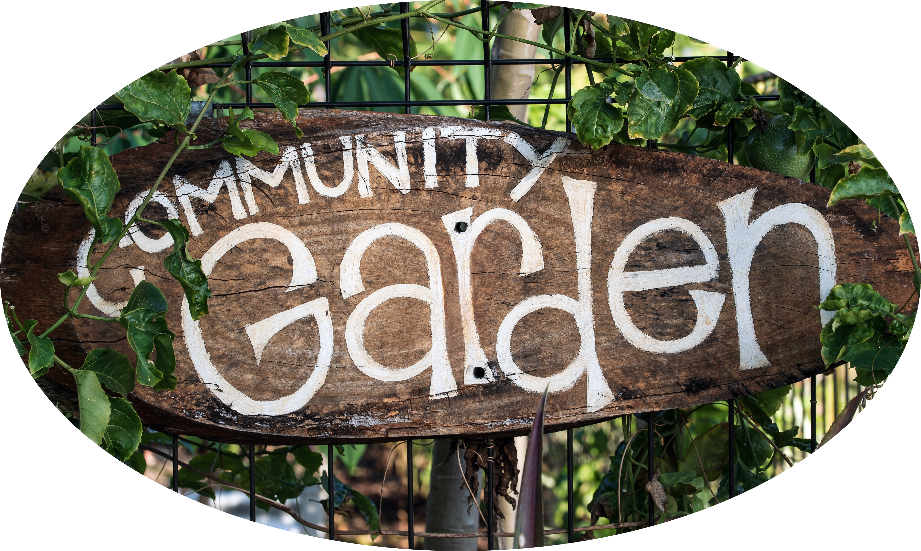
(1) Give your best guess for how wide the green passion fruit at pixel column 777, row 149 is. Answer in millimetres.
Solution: Close to 58 mm.
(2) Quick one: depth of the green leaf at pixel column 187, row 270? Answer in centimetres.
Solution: 58.5 cm, roughly.
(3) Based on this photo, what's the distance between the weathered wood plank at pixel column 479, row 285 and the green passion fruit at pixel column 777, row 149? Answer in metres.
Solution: They're about 0.310 m apart.
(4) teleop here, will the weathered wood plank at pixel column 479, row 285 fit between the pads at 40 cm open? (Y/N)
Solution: Y
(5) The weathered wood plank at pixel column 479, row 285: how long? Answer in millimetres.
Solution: I'd say 815 mm.
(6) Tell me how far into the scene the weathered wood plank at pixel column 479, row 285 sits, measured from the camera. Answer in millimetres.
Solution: The weathered wood plank at pixel column 479, row 285 sits about 690 mm away.
